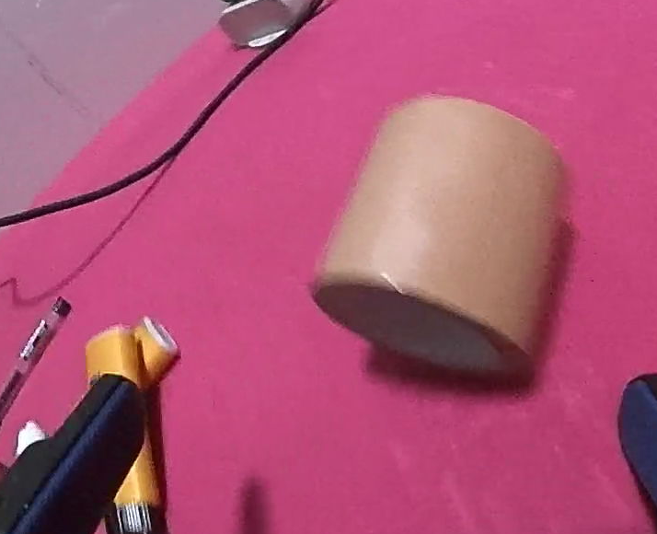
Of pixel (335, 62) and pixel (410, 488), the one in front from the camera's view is pixel (410, 488).
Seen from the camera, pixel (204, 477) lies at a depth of 0.146 m.
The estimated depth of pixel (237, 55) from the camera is 0.272 m.
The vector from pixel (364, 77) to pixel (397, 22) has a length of 0.032 m.
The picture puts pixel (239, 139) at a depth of 0.225 m.
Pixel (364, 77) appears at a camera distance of 0.202 m.
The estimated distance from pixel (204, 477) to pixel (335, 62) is 0.162 m.
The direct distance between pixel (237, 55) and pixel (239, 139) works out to 0.073 m.
